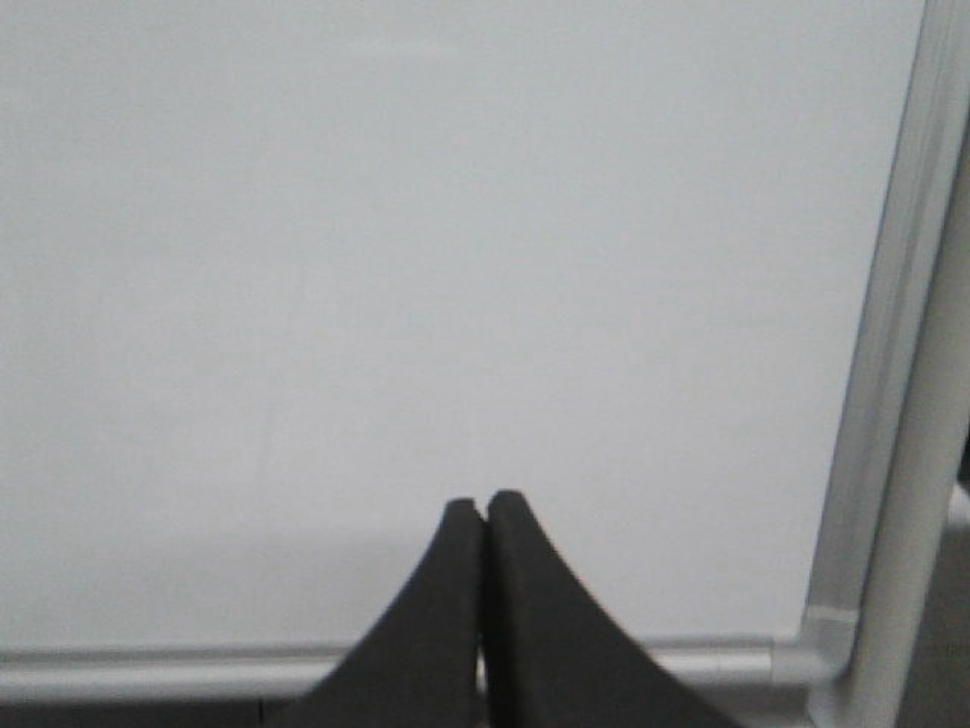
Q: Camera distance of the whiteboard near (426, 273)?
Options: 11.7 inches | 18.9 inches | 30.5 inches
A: 11.7 inches
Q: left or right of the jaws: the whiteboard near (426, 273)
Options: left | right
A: left
